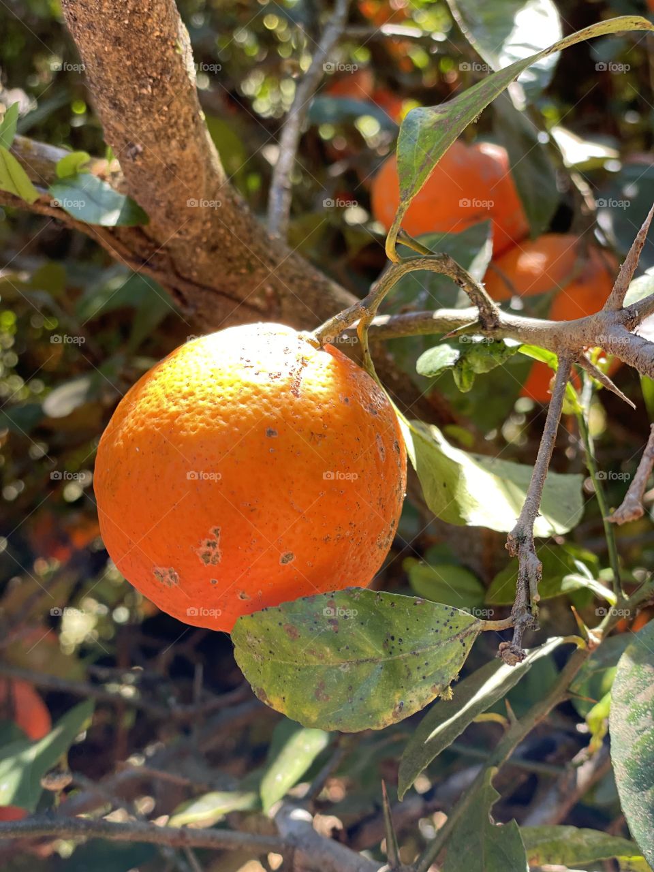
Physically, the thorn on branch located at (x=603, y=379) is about 18mm in length.
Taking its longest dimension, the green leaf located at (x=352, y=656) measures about 53mm.
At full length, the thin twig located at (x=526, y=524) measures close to 66mm.
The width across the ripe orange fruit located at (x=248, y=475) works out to 74mm.
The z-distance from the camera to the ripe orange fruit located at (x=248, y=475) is 274mm.
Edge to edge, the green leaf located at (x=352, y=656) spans 32mm.
